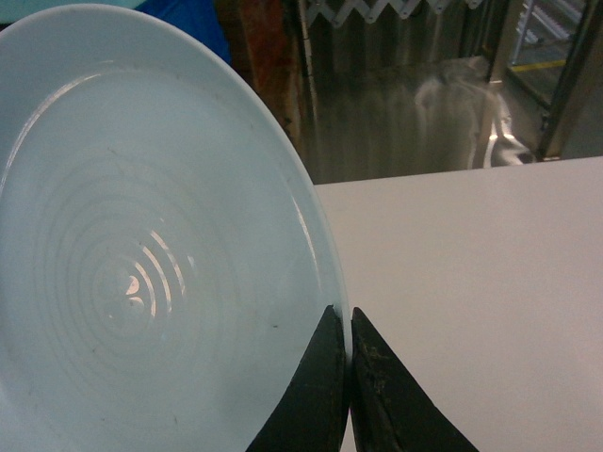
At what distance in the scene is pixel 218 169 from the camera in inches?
4.43

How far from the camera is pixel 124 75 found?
0.378 ft

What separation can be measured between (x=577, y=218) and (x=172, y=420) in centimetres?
47.8

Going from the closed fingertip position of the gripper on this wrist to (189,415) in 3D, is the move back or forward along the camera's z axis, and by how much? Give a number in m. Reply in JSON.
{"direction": "forward", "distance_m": 0.024}

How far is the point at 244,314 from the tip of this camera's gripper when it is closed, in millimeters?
29

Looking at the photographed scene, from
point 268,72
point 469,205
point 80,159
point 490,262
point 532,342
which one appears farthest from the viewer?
point 268,72

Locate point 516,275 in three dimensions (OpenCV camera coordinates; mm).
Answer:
(218, 42, 395)

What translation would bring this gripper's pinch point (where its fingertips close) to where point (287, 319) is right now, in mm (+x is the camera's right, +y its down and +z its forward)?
(-15, 0, 4)

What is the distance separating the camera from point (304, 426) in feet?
0.206

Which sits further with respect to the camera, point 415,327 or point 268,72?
point 268,72

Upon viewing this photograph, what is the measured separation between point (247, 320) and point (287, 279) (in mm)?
18

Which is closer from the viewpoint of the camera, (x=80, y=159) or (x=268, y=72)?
(x=80, y=159)

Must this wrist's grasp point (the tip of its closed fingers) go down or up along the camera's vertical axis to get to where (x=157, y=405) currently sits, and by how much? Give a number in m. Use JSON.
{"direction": "down", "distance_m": 0.035}

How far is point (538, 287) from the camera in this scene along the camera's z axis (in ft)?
1.255

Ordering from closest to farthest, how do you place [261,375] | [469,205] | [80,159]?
1. [261,375]
2. [80,159]
3. [469,205]

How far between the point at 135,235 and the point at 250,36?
0.909 meters

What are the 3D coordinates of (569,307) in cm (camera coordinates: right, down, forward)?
(25.2, 6.9, 36.4)

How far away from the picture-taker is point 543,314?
36.3 centimetres

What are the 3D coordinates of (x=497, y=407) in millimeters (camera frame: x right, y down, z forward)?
(156, 142, 313)

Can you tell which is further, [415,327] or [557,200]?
[557,200]

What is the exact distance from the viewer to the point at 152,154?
0.399 feet

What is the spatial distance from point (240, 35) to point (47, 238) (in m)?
0.860

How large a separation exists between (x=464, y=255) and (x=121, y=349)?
37.4 centimetres

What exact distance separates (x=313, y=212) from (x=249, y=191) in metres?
0.025

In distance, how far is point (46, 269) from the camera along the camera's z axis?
0.467ft

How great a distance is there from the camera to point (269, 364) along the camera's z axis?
0.107m

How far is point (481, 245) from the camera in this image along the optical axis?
428 mm
